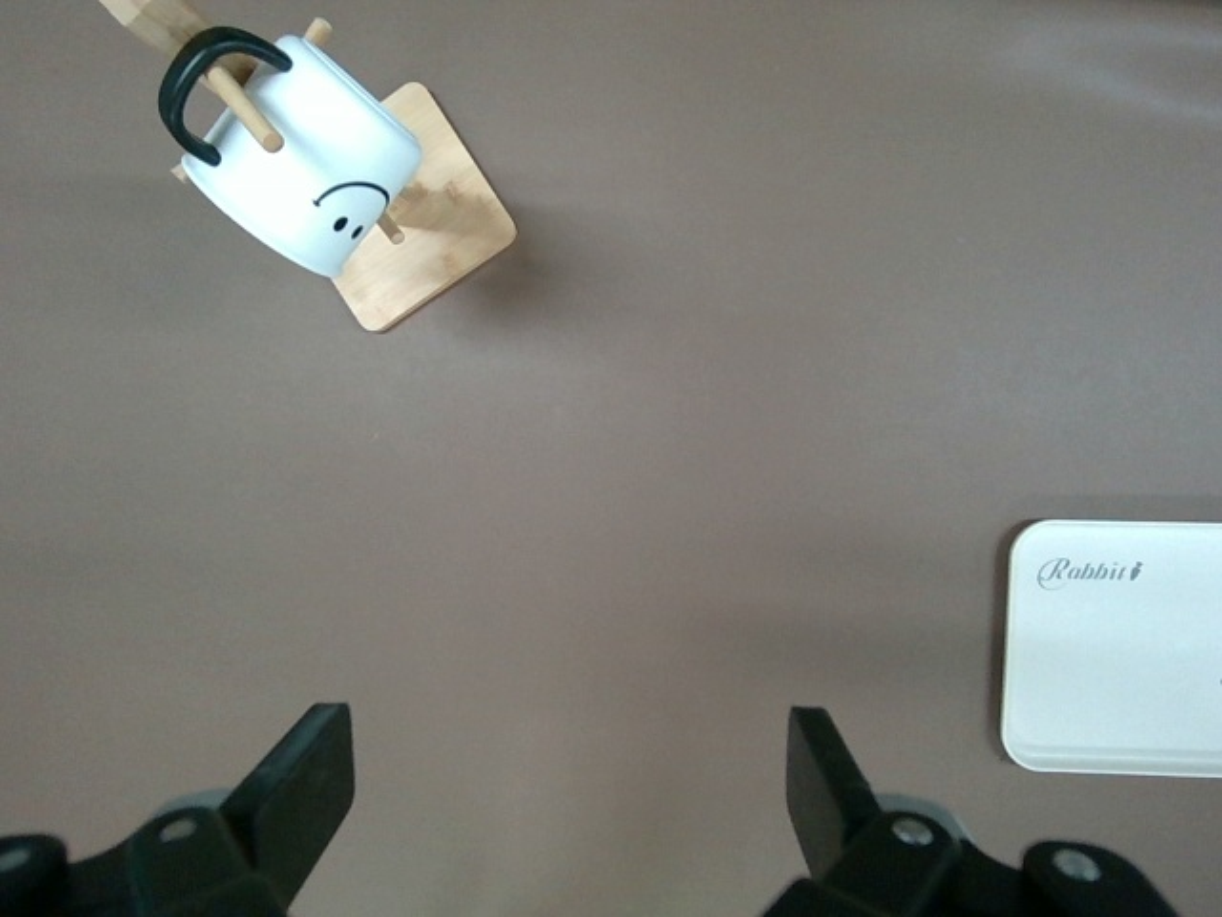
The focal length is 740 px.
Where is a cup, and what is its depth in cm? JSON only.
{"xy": [312, 199], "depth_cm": 36.2}
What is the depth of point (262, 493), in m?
0.66
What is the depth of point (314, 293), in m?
0.65
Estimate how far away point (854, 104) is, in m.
0.62
